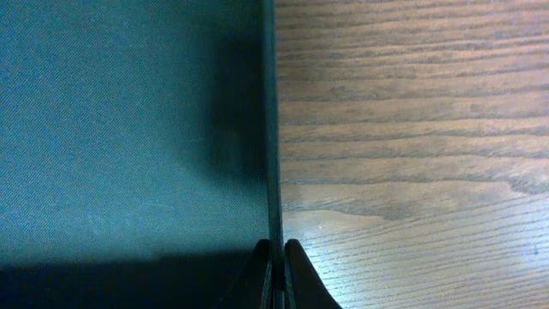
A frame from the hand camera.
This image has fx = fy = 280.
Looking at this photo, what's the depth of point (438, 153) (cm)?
16.1 cm
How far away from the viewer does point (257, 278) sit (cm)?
6.6 cm
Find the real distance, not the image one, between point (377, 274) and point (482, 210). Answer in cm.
7.5 cm
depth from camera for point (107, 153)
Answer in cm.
14.8 cm
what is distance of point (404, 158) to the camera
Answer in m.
0.159 m
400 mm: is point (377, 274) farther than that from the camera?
no
